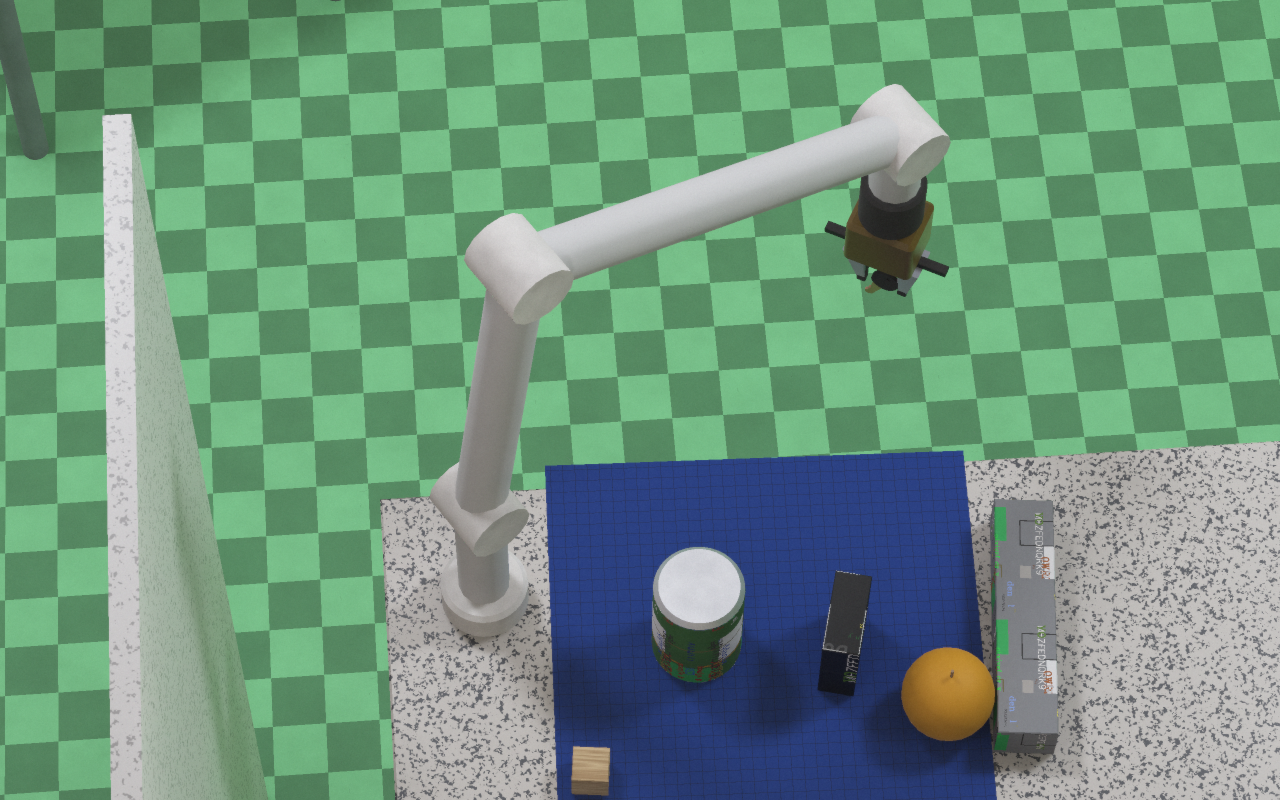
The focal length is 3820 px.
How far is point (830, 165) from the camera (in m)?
2.926
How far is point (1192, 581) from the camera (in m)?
3.186
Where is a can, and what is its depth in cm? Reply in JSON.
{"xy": [697, 614], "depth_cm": 304.6}
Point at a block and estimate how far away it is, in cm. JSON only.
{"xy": [590, 770], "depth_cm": 306.8}
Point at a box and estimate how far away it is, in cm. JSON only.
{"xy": [844, 633], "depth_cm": 307.0}
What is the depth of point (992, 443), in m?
3.980
